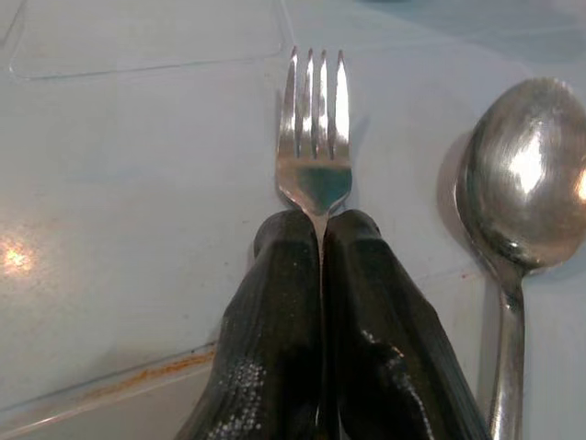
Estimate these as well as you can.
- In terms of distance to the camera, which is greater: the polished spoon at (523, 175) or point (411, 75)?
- Point (411, 75) is further.
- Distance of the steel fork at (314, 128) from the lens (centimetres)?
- 12.6 centimetres from the camera.
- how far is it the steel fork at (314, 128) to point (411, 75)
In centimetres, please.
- Close to 5.2 centimetres.
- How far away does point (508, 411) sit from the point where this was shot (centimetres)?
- Close to 8.6 centimetres.
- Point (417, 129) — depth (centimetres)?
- Close to 13.2 centimetres.
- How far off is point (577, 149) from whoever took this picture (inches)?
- 4.3 inches.
